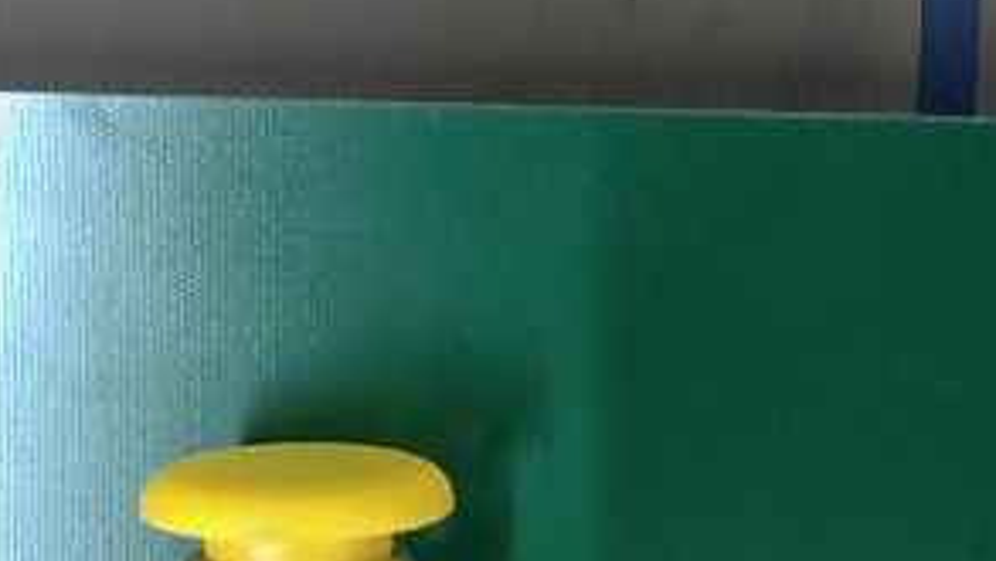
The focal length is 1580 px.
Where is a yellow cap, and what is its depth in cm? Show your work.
Location: (290, 511)
Endpoints: (141, 513), (450, 513)
Size in the image = 450 − 141 = 309 px
Actual size ≈ 3.9 cm
Depth = focal length × actual size ÷ size in the image = 1580 × 3.9 ÷ 309 = 19.9 cm
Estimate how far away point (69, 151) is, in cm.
21.9
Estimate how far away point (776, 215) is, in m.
0.21
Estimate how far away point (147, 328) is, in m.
0.22
